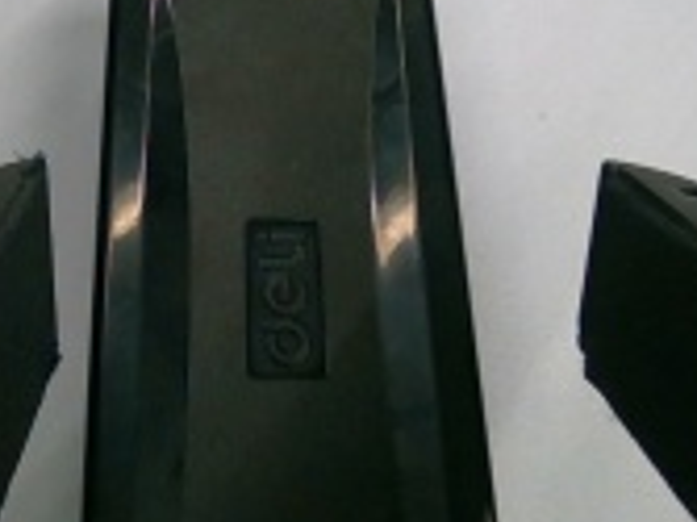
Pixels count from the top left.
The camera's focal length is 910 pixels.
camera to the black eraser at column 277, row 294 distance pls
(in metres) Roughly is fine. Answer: about 0.10 metres
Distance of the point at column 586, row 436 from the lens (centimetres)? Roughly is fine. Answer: about 15 centimetres
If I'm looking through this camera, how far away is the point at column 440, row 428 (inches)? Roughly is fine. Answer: about 4 inches
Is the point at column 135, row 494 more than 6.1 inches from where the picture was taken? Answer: no
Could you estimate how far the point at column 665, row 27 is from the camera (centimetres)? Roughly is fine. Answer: about 18 centimetres
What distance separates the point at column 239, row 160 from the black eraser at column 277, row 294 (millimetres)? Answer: about 19 millimetres
